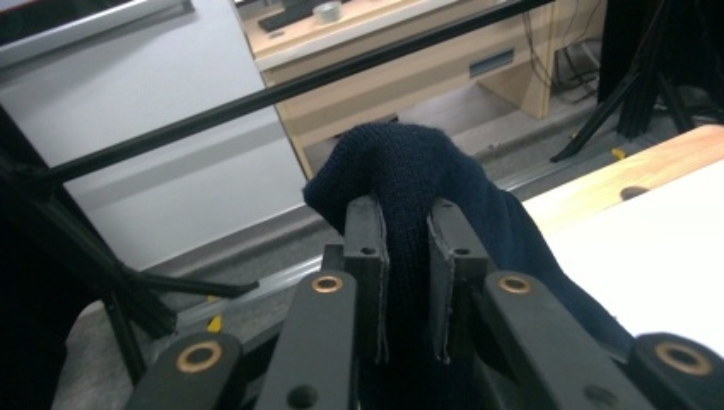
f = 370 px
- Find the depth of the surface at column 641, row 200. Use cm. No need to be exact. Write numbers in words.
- fifty-eight centimetres
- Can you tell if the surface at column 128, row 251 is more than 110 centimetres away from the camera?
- yes
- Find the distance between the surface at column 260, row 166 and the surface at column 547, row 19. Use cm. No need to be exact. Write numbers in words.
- one hundred thirty-two centimetres
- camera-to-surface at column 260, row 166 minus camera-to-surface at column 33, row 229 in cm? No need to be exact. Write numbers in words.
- fifty centimetres
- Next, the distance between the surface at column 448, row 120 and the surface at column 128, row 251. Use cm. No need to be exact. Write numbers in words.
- one hundred sixty-five centimetres
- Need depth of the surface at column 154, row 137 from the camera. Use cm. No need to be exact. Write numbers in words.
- one hundred centimetres
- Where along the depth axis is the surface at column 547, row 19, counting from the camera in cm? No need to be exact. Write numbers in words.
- one hundred fifty-one centimetres
